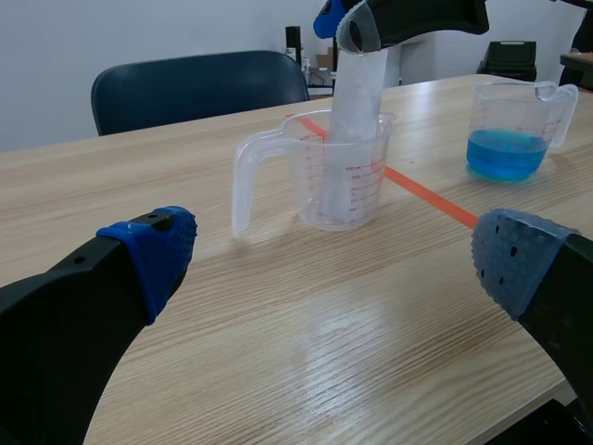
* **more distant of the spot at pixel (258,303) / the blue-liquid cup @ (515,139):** The blue-liquid cup @ (515,139)
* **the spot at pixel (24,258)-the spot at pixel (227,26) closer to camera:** The spot at pixel (24,258)
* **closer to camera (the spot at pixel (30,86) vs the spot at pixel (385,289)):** The spot at pixel (385,289)
